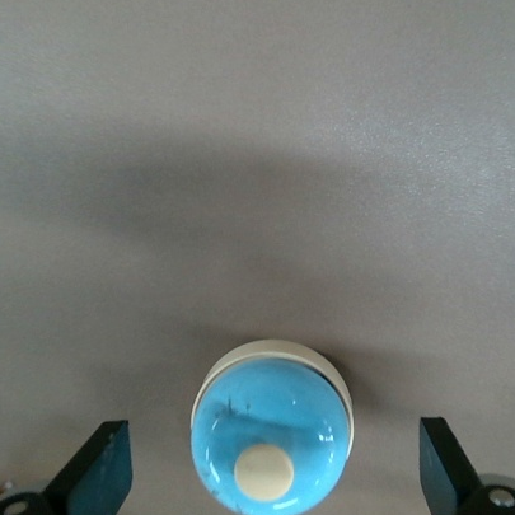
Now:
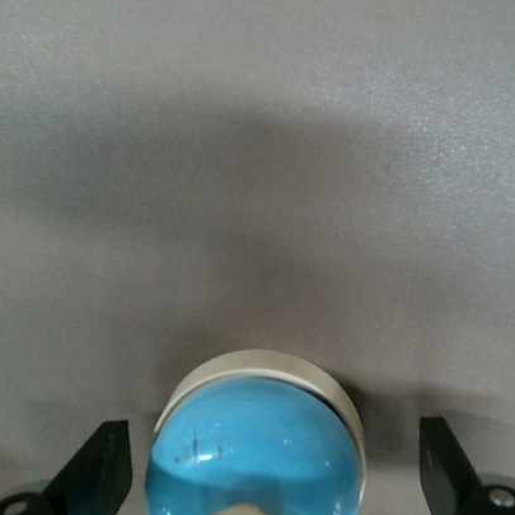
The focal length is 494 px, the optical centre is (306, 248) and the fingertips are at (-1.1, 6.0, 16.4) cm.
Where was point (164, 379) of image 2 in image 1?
[195, 351]
